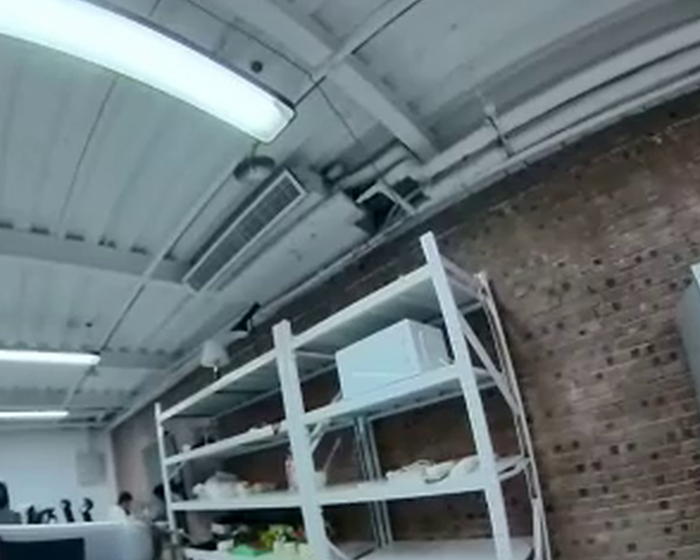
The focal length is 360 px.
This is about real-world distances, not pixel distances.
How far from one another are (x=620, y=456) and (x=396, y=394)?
1106 millimetres

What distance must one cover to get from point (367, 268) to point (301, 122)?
1.012m

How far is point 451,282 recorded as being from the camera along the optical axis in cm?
160.2

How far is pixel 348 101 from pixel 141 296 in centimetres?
233.7

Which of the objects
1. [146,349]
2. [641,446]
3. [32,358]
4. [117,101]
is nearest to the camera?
[641,446]

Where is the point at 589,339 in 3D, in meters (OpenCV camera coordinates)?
(1.149, 0.222, 1.560)

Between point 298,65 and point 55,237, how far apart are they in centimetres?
185.0

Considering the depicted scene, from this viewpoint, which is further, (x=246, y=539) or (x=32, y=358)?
(x=32, y=358)

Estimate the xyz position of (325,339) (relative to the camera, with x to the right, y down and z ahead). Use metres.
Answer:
(-0.128, 0.305, 1.853)

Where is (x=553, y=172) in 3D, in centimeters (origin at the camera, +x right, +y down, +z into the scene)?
(108.4, -62.3, 188.6)

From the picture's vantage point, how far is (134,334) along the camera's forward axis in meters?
3.488

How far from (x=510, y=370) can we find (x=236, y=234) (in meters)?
1.753

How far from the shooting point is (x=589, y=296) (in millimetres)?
1616

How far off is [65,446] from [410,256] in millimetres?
5949

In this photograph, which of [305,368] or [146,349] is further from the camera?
[146,349]

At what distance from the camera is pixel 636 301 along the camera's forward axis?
1.471 metres

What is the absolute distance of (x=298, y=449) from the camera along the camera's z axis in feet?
5.473

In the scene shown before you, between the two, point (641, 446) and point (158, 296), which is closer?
point (641, 446)

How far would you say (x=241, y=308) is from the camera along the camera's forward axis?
3.432m

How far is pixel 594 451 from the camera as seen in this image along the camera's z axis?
1.379 metres

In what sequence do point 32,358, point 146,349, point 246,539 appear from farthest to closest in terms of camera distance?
1. point 146,349
2. point 32,358
3. point 246,539

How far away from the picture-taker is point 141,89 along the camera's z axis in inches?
59.59

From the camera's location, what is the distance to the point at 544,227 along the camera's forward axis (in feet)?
6.069
